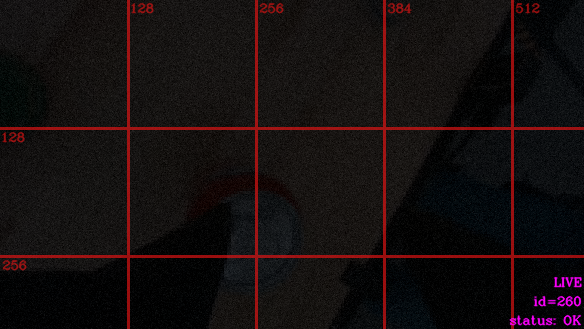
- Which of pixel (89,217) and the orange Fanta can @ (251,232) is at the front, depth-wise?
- the orange Fanta can @ (251,232)
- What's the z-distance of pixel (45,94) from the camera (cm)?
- approx. 20.6 cm
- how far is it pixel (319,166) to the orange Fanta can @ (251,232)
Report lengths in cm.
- approx. 15.4 cm
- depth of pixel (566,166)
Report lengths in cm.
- approx. 178.2 cm
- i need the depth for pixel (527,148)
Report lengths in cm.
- approx. 165.4 cm
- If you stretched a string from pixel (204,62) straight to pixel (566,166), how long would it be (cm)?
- approx. 231.8 cm
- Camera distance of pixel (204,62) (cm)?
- approx. 24.5 cm
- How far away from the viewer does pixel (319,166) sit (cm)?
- approx. 28.9 cm
